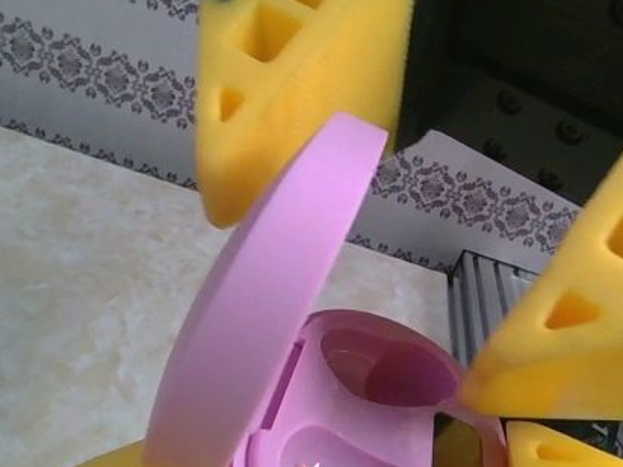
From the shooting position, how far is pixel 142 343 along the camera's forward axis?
0.503m

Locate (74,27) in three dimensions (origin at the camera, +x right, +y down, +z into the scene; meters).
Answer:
(-0.283, -0.247, 0.740)

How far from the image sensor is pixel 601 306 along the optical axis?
0.070 m

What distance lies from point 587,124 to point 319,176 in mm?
87

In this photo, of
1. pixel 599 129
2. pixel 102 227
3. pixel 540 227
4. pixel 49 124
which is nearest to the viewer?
pixel 599 129

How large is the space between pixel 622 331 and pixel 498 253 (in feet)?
2.451

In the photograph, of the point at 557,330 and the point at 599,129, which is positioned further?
the point at 599,129

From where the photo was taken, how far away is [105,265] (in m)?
0.572

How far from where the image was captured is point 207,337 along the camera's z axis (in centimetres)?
6.1

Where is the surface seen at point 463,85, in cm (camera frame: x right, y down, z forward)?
(3.8, -3.7, 14.5)

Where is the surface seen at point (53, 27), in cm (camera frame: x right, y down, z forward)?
(-30.9, -24.8, 74.5)

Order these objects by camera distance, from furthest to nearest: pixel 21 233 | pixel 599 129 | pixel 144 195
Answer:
1. pixel 144 195
2. pixel 21 233
3. pixel 599 129

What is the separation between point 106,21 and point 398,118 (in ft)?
2.244

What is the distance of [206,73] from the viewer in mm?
102

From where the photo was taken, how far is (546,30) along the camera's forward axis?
12.3 centimetres

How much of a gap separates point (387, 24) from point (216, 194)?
0.048 meters

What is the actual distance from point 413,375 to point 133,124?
74.5 centimetres

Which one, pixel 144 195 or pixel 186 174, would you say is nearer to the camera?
pixel 144 195

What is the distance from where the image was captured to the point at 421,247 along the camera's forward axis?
2.615ft

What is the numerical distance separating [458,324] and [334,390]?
598mm

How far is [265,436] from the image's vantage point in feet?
0.245

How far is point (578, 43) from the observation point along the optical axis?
0.392ft

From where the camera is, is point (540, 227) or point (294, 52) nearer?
point (294, 52)
